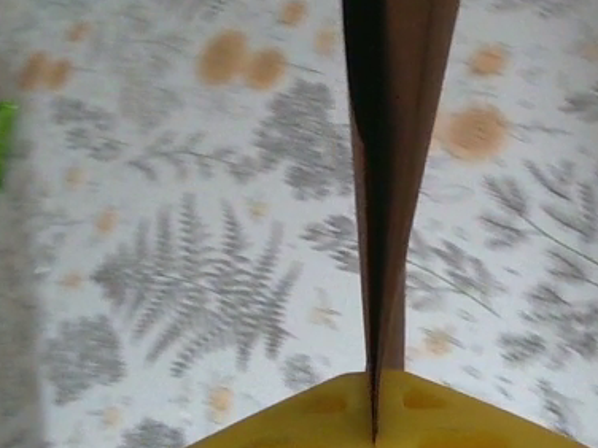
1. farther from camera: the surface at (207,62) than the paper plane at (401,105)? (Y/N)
Y
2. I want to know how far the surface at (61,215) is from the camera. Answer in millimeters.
452 mm or so.
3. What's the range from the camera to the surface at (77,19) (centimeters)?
That's 52 cm.
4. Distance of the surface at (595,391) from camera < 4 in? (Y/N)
N
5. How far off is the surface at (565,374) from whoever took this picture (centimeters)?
Somewhere near 24 cm.
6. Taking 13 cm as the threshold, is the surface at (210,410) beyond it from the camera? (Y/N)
Y
